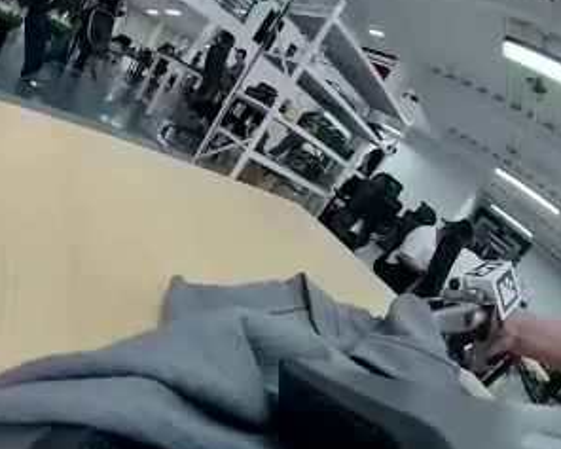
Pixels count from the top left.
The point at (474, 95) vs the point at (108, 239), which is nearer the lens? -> the point at (108, 239)
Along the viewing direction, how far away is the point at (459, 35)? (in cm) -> 255.3 cm
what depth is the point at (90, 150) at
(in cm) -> 34.4 cm
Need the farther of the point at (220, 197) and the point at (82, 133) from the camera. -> the point at (220, 197)
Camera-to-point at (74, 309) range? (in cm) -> 14.9 cm
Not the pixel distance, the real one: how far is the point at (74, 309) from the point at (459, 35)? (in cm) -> 378.1 cm
